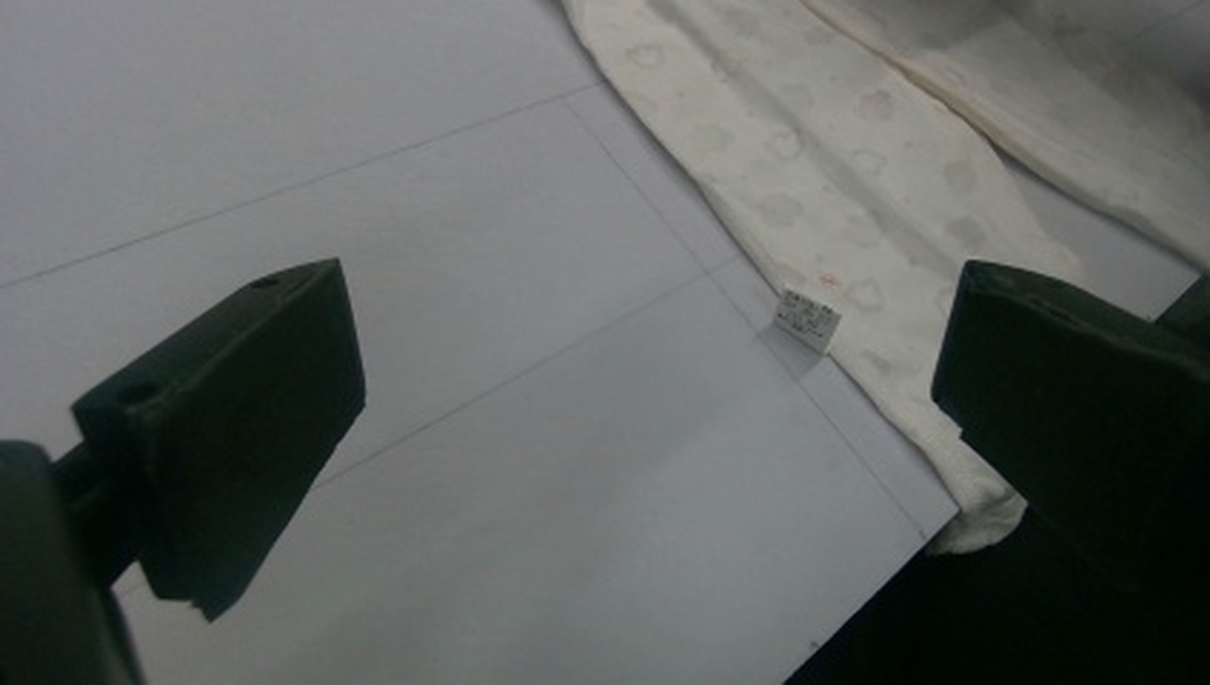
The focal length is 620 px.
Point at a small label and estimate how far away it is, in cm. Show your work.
Position in the image: (806, 318)
Endpoints: (777, 309), (831, 334)
Apparent size = sqrt((831 - 777)**2 + (334 - 309)**2) = 60 px
Physical size ~ 1.9 cm
Distance = focal length * physical size / apparent size = 620 * 1.9 / 60 = 19.6 cm
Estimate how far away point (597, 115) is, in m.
0.239
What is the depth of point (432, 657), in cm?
14.6
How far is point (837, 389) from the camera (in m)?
0.202
